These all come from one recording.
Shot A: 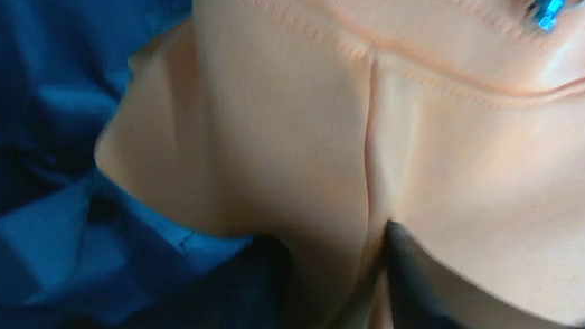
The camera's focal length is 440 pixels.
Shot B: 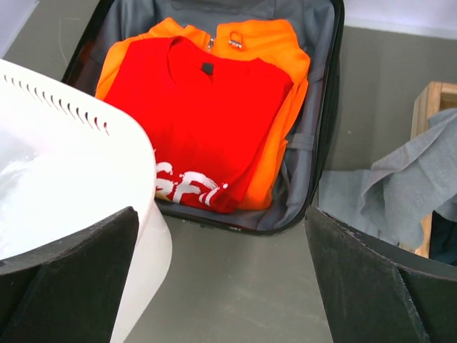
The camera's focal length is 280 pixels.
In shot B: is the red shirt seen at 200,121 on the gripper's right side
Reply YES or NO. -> NO.
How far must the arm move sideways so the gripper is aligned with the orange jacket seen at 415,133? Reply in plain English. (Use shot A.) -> 3.3 cm right to line up with the orange jacket seen at 415,133.
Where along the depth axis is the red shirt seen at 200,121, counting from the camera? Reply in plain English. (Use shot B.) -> Depth: 38.1 cm.
